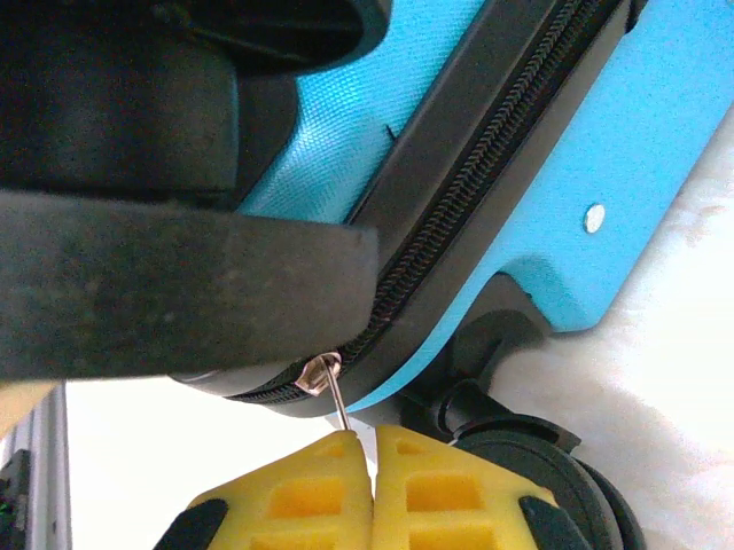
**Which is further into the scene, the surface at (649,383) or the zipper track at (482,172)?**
The surface at (649,383) sits farther back.

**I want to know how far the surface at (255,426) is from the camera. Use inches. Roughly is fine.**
That's 11 in.

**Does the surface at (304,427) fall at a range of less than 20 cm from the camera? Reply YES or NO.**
NO.

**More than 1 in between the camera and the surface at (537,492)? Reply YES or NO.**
YES.

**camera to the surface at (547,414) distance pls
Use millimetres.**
I'd say 176 mm.

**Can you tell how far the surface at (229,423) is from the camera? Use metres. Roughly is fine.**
About 0.29 m from the camera.

